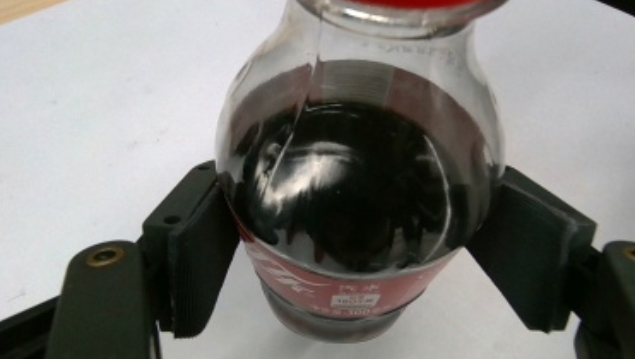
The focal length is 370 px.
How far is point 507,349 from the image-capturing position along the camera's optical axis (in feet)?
0.640

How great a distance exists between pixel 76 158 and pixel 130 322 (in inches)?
9.16

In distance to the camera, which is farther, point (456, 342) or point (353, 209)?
point (456, 342)

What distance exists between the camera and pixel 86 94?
0.270 meters

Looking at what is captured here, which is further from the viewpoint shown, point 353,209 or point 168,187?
point 168,187

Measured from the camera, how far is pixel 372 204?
0.064 meters

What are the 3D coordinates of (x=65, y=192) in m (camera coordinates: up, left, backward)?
(-0.008, 0.153, -0.227)

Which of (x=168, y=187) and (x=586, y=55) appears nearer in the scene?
(x=168, y=187)

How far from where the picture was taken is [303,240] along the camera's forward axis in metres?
0.068

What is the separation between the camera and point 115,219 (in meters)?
0.220

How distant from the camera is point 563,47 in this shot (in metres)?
0.346

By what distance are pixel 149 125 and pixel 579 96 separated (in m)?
0.343

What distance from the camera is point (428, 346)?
0.194 meters

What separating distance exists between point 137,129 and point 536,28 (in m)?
0.373

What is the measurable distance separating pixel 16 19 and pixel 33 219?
0.230 metres

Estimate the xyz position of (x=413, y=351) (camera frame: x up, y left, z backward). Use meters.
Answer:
(-0.090, -0.050, -0.192)

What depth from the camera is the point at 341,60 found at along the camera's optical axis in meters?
0.060

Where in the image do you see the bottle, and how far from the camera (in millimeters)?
(363, 188), 64 millimeters
